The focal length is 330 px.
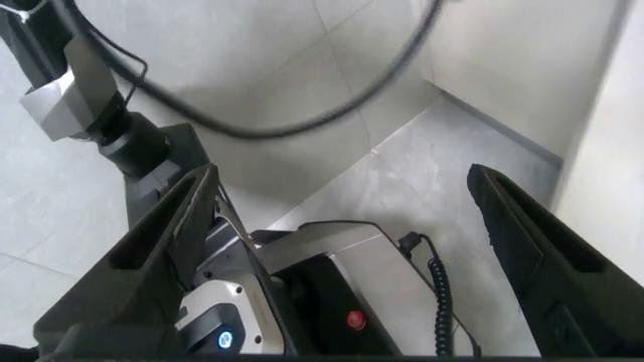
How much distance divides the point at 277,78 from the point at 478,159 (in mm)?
525

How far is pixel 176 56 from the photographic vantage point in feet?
1.882

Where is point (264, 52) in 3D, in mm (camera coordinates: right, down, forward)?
(-114, -246, 634)

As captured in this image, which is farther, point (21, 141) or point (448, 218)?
point (448, 218)

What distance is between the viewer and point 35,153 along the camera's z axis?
0.540m

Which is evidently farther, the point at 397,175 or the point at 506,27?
the point at 397,175

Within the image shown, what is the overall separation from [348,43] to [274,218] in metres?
0.501

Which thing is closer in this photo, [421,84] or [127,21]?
[127,21]

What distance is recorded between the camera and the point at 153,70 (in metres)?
0.571

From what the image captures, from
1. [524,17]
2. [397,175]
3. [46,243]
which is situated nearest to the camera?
[524,17]

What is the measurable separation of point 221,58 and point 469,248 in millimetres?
637

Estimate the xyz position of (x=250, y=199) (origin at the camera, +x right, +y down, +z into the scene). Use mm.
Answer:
(-189, 50, 855)

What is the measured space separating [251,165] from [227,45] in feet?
0.929

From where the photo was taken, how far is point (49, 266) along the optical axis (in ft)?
2.189

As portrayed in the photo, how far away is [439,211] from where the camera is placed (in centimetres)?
79.2

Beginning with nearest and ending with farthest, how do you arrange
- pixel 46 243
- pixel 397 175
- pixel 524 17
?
pixel 524 17 → pixel 46 243 → pixel 397 175

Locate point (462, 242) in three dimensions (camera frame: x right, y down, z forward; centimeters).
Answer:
(30.7, 13.8, 73.0)

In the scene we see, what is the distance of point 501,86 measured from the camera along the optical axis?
59.3 cm

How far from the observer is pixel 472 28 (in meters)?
0.567

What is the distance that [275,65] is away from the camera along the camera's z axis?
659 mm

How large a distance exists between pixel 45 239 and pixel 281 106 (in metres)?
0.530

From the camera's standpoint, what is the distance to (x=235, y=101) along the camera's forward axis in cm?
67.1

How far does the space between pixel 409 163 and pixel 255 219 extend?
447 millimetres
